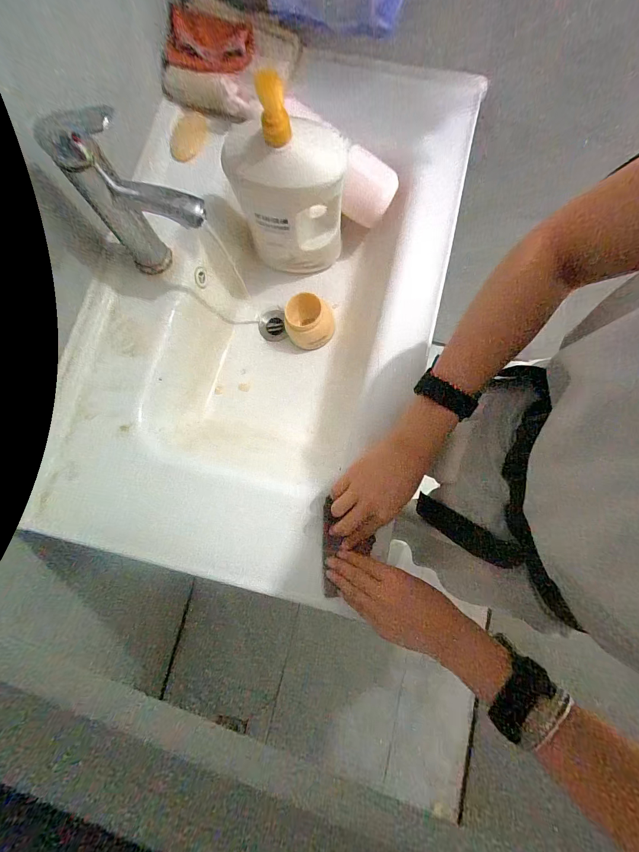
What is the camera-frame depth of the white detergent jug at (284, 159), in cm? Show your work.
Opposite edges: (278, 74), (264, 263)
Physical size parallel to the image plane ≈ 25.8 cm
Apparent size = √((278 − 264)² + (263 − 74)²) = 190 px
Focal length ≈ 330 px
Distance from the camera = focal length × physical size / apparent size = 330 × 25.8 / 190 = 44.8 cm
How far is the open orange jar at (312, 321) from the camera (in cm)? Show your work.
Opposite edges: (308, 292), (308, 351)
Physical size parallel to the image plane ≈ 9.8 cm
Apparent size = 351 − 292 = 59 px
Distance from the camera = focal length × physical size / apparent size = 330 × 9.8 / 59 = 54.8 cm
